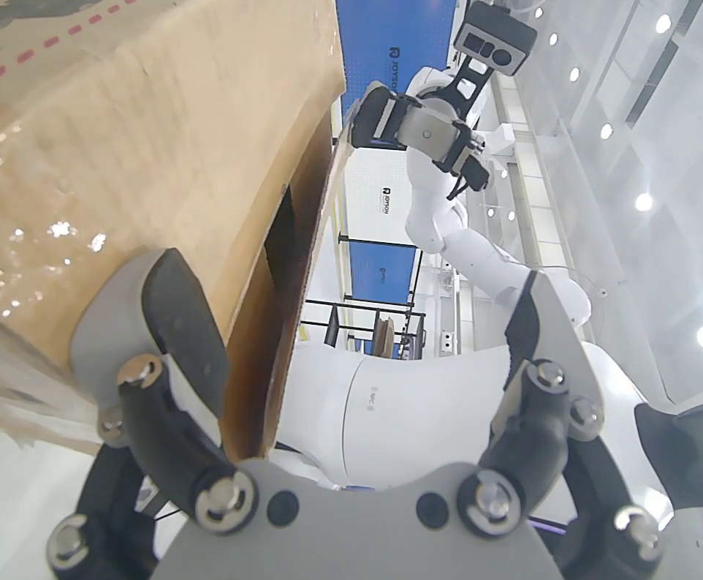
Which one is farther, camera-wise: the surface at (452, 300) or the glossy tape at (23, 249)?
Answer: the surface at (452, 300)
